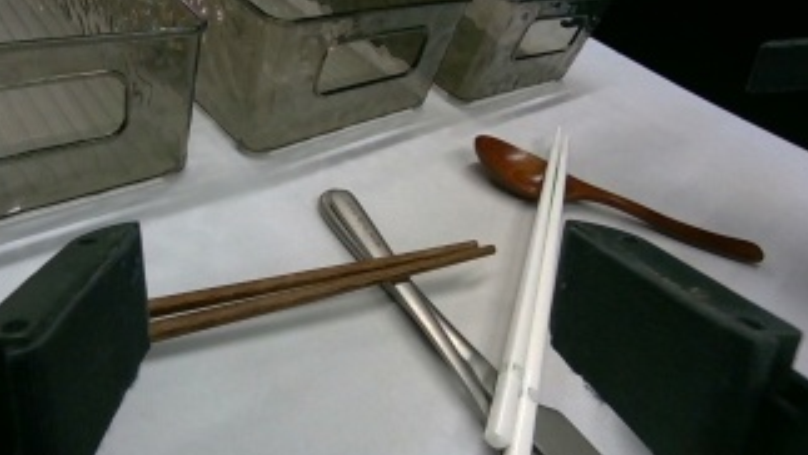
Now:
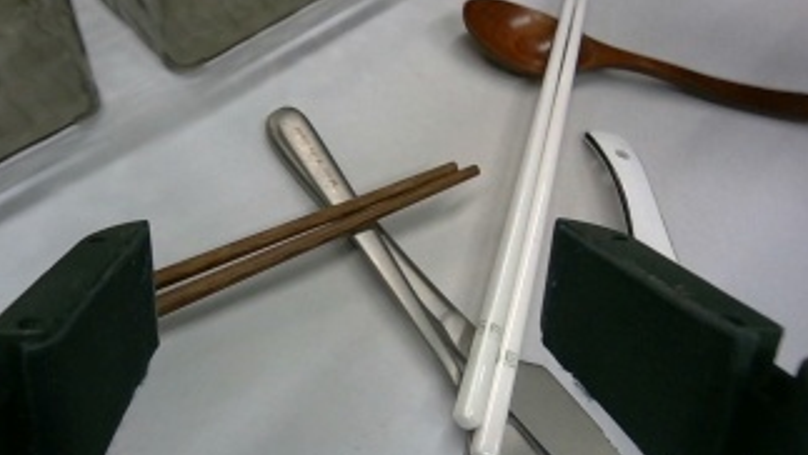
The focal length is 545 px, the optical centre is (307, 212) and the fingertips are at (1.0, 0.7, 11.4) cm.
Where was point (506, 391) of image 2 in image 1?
[530, 420]
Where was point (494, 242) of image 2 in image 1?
[508, 311]
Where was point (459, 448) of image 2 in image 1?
out of view
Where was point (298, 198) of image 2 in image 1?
[345, 256]
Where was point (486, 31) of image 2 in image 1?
[491, 160]
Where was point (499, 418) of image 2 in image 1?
[526, 443]
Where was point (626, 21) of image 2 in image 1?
[599, 176]
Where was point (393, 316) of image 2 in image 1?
[427, 355]
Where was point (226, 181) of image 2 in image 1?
[284, 236]
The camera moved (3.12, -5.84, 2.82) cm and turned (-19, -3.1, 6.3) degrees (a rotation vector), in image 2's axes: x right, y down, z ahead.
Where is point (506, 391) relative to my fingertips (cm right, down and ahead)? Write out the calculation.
Same point in image 1: (530, 420)
Lens distortion: small
Corrected for the turn = (530, 420) rotated by (19, 3.1, -6.3) degrees = (562, 207)
Parallax in y = 207 - 391 = -184 px
Pixels from centre = 207 - 212 = -5 px
Depth = (focal length · move down - pixels from centre · move ahead) / parallax = (545 · (-5.84) - (-5) · 2.82) / (-184) = (-3182.8 - (-14.1)) / (-184) = -3168.7 / (-184) = 17.2 cm
Right of the camera = (x - centre x) · depth / focal length = (506 - 307) · 17.2 / 545 = 6.3 cm
Down from the camera = (y - centre y) · depth / focal length = (391 - 212) · 17.2 / 545 = 5.6 cm
Offset = (right, down, depth) - fingertips = (6.3, 5.6, 17.2) - (1.0, 0.7, 11.4) = (5.3, 4.9, 5.8) cm
Between the fingers? no
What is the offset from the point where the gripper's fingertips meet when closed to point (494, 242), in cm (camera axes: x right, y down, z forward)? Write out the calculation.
Same point in image 1: (508, 311)
Lens distortion: small
Corrected for the turn = (508, 311) rotated by (19, 3.1, -6.3) degrees = (543, 104)
Parallax in y = 104 - 242 = -138 px
Pixels from centre = 104 - 212 = -108 px
Depth = (focal length · move down - pixels from centre · move ahead) / parallax = (545 · (-5.84) - (-108) · 2.82) / (-138) = (-3182.8 - (-304.56)) / (-138) = -2878.24 / (-138) = 20.9 cm
Right of the camera = (x - centre x) · depth / focal length = (494 - 307) · 20.9 / 545 = 7.2 cm
Down from the camera = (y - centre y) · depth / focal length = (242 - 212) · 20.9 / 545 = 1.2 cm
Offset = (right, down, depth) - fingertips = (7.2, 1.2, 20.9) - (1.0, 0.7, 11.4) = (6.2, 0.5, 9.5) cm
Between the fingers? no
